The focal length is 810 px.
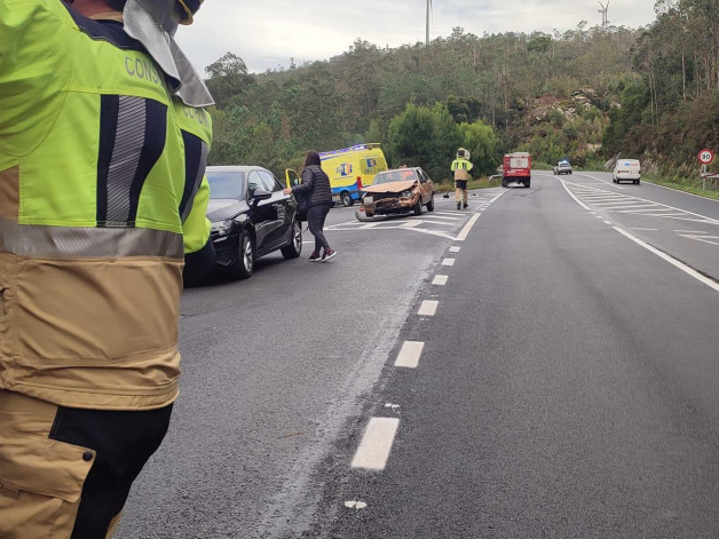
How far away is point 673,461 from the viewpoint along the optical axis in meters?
4.13

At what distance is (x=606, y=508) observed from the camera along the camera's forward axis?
11.7ft

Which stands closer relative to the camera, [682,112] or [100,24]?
[100,24]

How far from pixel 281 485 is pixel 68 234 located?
91.4 inches

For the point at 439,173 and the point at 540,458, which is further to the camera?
the point at 439,173

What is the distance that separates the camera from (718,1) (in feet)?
206

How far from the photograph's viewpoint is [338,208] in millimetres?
35845

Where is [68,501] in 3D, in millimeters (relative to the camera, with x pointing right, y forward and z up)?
(-656, 1883, -525)

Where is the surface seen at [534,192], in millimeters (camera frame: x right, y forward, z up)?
(9591, 43925, 4212)

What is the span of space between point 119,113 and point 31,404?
69 centimetres

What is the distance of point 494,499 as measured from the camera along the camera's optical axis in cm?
368

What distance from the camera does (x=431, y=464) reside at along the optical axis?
4.13 meters

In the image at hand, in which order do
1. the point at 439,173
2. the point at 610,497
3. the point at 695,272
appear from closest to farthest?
the point at 610,497 → the point at 695,272 → the point at 439,173

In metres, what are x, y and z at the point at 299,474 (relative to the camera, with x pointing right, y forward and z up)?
(-0.29, 4.02, -1.01)

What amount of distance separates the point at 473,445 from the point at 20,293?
303 centimetres

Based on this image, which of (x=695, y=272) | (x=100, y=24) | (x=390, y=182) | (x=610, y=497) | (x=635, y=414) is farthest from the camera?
(x=390, y=182)

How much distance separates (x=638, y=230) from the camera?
61.7 feet

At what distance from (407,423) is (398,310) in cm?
387

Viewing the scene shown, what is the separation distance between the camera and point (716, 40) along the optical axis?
6536cm

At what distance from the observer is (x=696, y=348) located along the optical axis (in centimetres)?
673

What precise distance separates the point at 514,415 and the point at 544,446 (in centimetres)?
57

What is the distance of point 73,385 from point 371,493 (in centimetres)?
215
